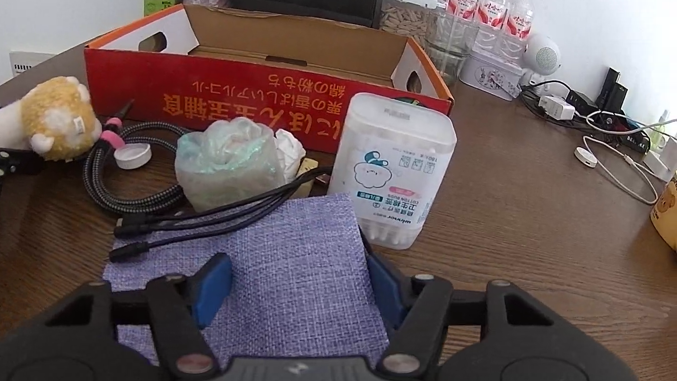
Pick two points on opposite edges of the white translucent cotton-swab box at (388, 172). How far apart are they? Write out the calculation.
Real size ≈ 6.3 cm
Edge pixels: (335, 157), (439, 186)
Size in the image = √((439 − 335)² + (186 − 157)²) = 108 px
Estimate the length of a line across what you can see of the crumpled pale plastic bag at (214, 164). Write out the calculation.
Real size ≈ 6.1 cm
Edge pixels: (176, 176), (276, 146)
Size in the image = √((276 − 176)² + (176 − 146)²) = 104 px
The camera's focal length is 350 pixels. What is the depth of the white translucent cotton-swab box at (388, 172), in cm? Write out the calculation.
Distance from the camera = focal length × real size ÷ size in the image = 350 × 6.3 ÷ 108 = 20.4 cm
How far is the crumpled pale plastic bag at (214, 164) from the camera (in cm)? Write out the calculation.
Distance from the camera = focal length × real size ÷ size in the image = 350 × 6.1 ÷ 104 = 20.5 cm
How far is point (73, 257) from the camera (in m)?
0.18
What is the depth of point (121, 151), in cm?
24.3
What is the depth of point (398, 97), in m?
0.26
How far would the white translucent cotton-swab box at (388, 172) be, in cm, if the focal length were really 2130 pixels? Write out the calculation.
Distance from the camera = focal length × real size ÷ size in the image = 2130 × 6.3 ÷ 108 = 124.2 cm
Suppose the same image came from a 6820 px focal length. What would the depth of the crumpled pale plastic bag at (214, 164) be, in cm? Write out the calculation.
Distance from the camera = focal length × real size ÷ size in the image = 6820 × 6.1 ÷ 104 = 400.0 cm
